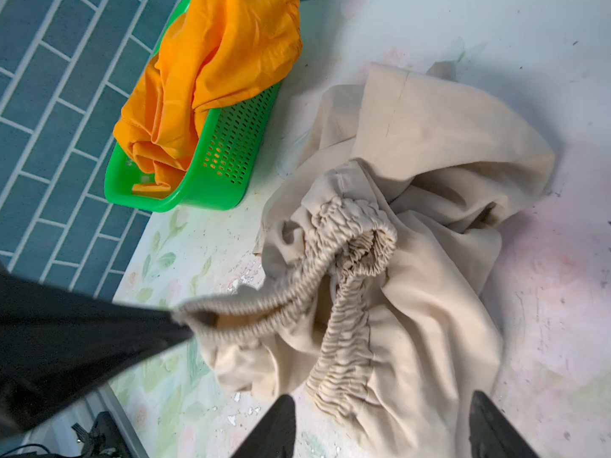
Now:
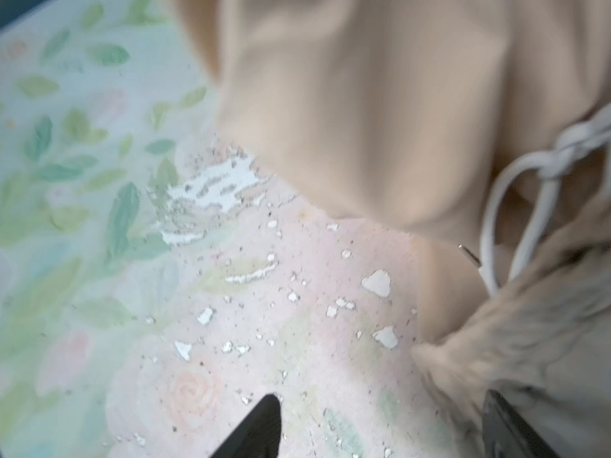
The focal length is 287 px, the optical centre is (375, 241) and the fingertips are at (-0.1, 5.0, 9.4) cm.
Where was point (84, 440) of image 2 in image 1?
out of view
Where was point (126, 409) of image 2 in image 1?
out of view
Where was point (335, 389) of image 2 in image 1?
[305, 418]
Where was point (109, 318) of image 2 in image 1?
[198, 414]
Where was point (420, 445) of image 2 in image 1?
[352, 440]
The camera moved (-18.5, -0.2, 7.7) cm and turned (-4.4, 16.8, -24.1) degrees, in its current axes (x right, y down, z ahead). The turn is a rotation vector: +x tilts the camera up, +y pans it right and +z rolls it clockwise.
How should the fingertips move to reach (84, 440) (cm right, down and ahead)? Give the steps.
Same point in image 1: out of view, so can't triangulate
Estimated depth ≈ 18.4 cm
Right of the camera ≈ -18.8 cm
Down from the camera ≈ 11.9 cm
Offset = (right, down, depth) - fingertips = (-18.8, 11.9, 18.4) - (-0.1, 5.0, 9.4) = (-18.7, 6.9, 9.0) cm
Is that point where the fingertips would close? no
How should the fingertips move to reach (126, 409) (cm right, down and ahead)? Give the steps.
Same point in image 1: out of view, so can't triangulate
Estimated depth ≈ 18.9 cm
Right of the camera ≈ -16.5 cm
Down from the camera ≈ 10.3 cm
Offset = (right, down, depth) - fingertips = (-16.5, 10.3, 18.9) - (-0.1, 5.0, 9.4) = (-16.4, 5.3, 9.5) cm
Is that point where the fingertips would close? no
